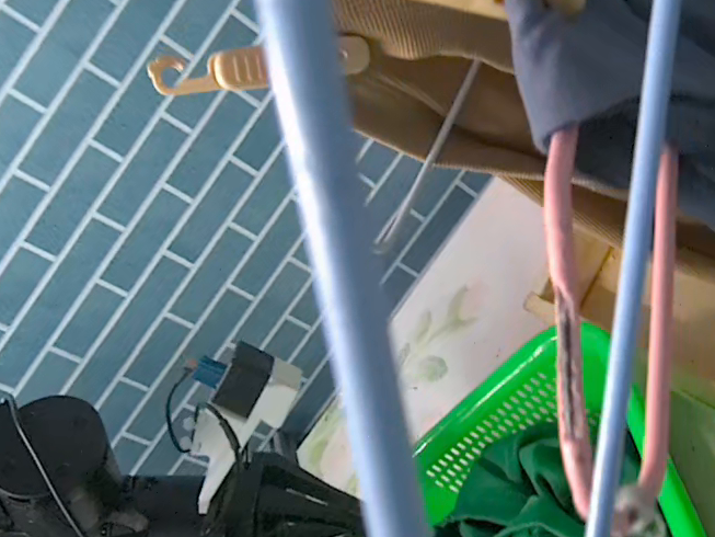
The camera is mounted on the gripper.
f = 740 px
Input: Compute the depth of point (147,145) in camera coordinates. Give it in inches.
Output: around 33 in
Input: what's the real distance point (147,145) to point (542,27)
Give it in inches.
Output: around 30 in
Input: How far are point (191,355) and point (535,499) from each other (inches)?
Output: around 23 in
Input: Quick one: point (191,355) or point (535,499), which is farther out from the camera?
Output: point (191,355)
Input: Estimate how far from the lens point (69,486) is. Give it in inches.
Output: around 18 in
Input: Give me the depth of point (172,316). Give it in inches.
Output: around 37 in
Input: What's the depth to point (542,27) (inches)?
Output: around 5 in
